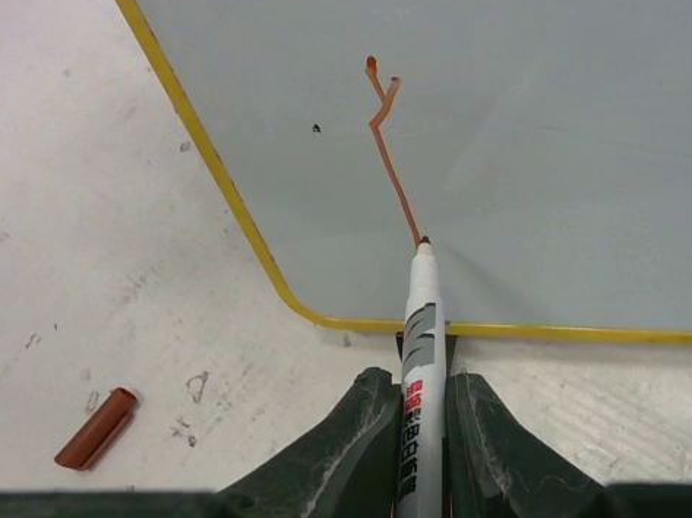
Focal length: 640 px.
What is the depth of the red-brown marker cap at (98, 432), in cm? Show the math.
Actual span ≈ 4.2 cm
Endpoints: (69, 467), (134, 393)
Span in pixels = √((134 - 69)² + (467 - 393)²) = 98 px
Distance from the camera = focal length × actual span / span in pixels = 640 × 4.2 / 98 = 27.4 cm
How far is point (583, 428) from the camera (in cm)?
22.7
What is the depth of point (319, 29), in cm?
16.6
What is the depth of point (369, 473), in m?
0.09
